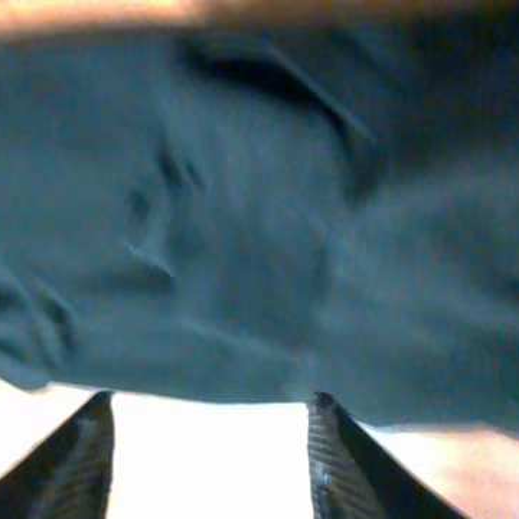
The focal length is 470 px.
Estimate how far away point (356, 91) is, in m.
0.17
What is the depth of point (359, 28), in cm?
16.6
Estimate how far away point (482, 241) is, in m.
0.19
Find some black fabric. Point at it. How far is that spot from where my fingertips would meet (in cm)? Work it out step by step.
Where the fingertips would meet: pixel (211, 429), depth ≈ 9.5 cm
Black fabric: pixel (250, 215), depth ≈ 20.6 cm
Ahead = object depth - fingertip depth = 20.6 - 9.5 = 11.1 cm
Right of the fingertips ≈ 1.7 cm
Down from the fingertips ≈ -5.3 cm
Distance = sqrt(ahead^2 + right^2 + down^2) = sqrt(11.1^2 + 1.7^2 + (-5.3)^2) = 12.4 cm
